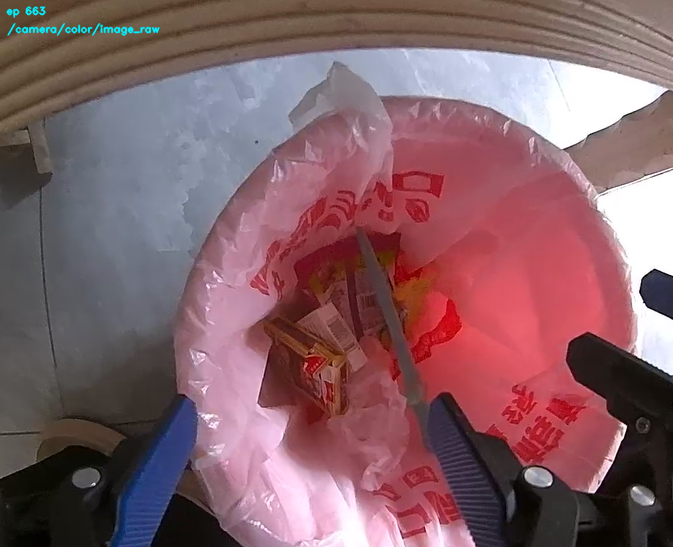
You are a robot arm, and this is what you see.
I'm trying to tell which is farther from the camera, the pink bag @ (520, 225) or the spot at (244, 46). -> pink bag @ (520, 225)
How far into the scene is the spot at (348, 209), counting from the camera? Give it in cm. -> 25.1
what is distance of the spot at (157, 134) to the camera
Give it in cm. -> 41.7
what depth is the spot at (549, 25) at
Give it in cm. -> 7.8
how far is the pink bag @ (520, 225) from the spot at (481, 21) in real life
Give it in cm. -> 18.8
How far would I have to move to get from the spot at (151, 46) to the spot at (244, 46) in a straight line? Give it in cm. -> 2.0
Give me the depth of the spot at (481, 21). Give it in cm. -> 7.7
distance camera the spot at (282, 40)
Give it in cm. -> 7.4
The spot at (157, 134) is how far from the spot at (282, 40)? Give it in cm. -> 41.6
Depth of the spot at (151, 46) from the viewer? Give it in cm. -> 6.2
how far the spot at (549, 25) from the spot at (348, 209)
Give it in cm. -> 18.2
